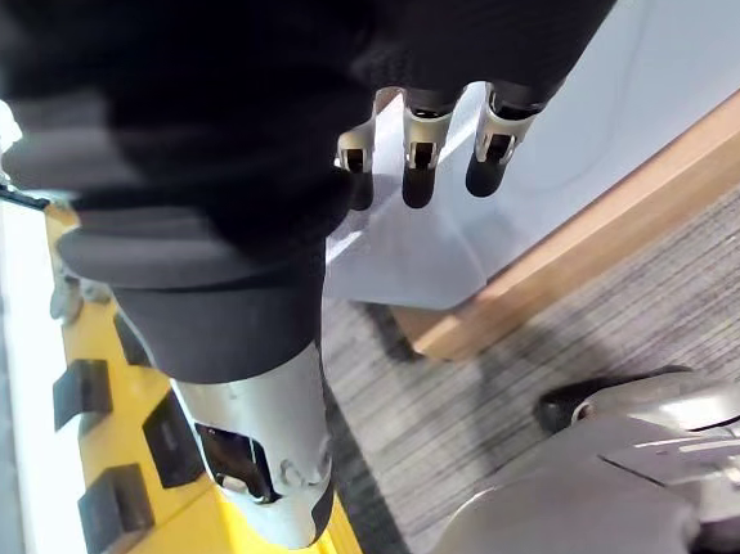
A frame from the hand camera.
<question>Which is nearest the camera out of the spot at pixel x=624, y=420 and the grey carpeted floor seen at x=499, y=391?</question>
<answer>spot at pixel x=624, y=420</answer>
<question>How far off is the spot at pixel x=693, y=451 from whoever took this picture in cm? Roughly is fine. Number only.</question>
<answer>15</answer>
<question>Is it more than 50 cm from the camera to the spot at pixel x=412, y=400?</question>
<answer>yep</answer>
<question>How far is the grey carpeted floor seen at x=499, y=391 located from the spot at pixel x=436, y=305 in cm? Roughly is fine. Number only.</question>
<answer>24</answer>
